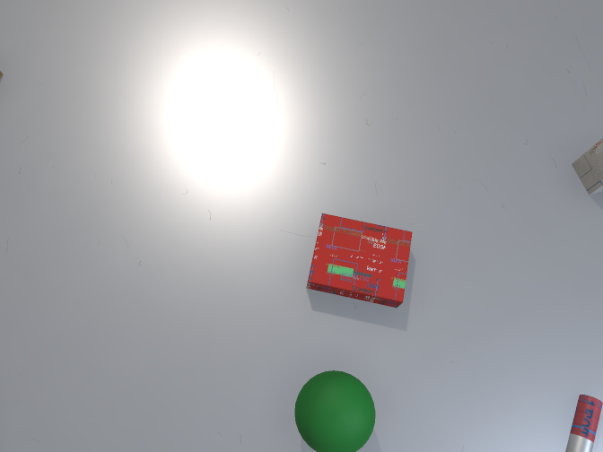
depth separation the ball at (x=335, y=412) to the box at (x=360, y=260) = 8.8 cm
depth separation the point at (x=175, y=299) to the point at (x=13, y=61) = 9.5 cm
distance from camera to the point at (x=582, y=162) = 51.6 cm
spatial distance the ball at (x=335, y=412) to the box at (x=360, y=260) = 14.4 cm
